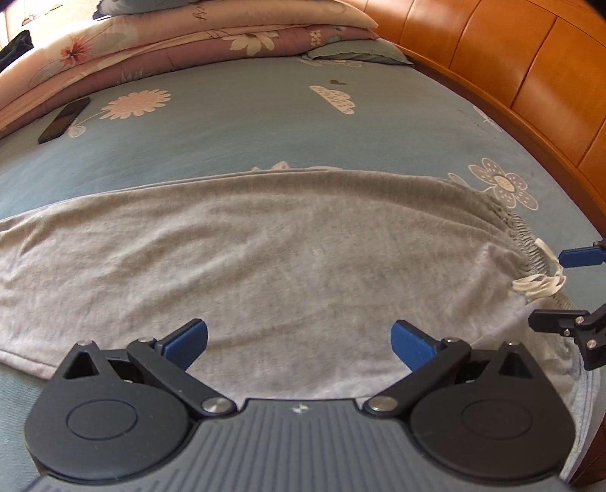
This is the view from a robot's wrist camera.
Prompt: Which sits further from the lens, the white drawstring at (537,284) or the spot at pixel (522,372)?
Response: The white drawstring at (537,284)

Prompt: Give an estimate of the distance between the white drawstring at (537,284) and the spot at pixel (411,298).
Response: 17.7 centimetres

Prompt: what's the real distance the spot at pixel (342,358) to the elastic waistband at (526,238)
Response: 30.9 centimetres

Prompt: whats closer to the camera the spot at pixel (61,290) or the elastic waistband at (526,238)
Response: The spot at pixel (61,290)

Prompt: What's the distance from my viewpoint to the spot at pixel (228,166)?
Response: 32.9 centimetres

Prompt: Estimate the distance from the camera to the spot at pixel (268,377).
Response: 19.7 centimetres

